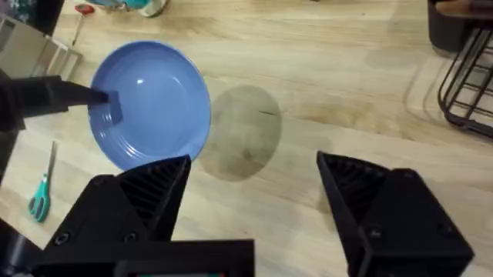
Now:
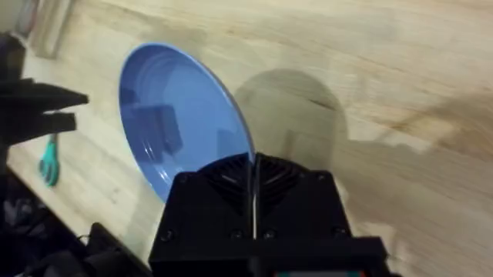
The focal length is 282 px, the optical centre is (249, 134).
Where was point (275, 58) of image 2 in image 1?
[235, 87]
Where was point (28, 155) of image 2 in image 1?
[18, 197]
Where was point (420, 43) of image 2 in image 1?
[323, 67]
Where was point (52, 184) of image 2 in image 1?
[41, 219]
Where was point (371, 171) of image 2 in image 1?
[305, 152]
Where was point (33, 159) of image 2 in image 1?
[23, 200]
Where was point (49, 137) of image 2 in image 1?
[44, 176]
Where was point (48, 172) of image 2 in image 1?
[39, 208]
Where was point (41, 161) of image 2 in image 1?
[33, 199]
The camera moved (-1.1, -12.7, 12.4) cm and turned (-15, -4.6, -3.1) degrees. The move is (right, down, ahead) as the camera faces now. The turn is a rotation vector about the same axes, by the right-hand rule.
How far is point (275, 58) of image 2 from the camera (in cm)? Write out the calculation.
Match in image 1: (235, 87)
Lens distortion: small
With the camera's turn undone = (235, 87) rotated by (15, 4.6, 3.1) degrees = (262, 6)
Disparity in y = 6 - 58 = -52 px
Pixels from centre = 6 - 134 = -128 px
Depth = (focal length * move down - pixels from centre * move ahead) / disparity = (282 * (-12.7) - (-128) * 12.4) / (-52) = (-3581.4 - (-1587.2)) / (-52) = -1994.2 / (-52) = 38.4 cm
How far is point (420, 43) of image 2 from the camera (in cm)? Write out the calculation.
Match in image 1: (323, 67)
Lens distortion: small
With the camera's turn undone = (323, 67) rotated by (15, 4.6, 3.1) degrees = (363, -16)
Disparity in y = -16 - 43 = -59 px
Pixels from centre = -16 - 134 = -150 px
Depth = (focal length * move down - pixels from centre * move ahead) / disparity = (282 * (-12.7) - (-150) * 12.4) / (-59) = (-3581.4 - (-1860)) / (-59) = -1721.4 / (-59) = 29.2 cm
